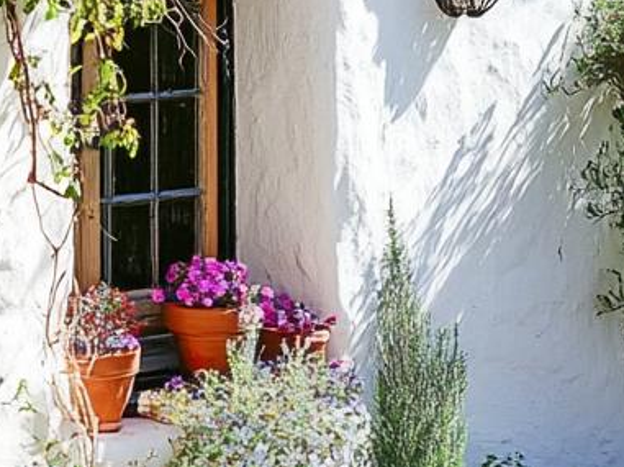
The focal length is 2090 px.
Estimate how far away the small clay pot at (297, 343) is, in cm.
657.0
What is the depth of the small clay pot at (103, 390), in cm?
612.9
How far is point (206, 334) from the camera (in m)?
6.594
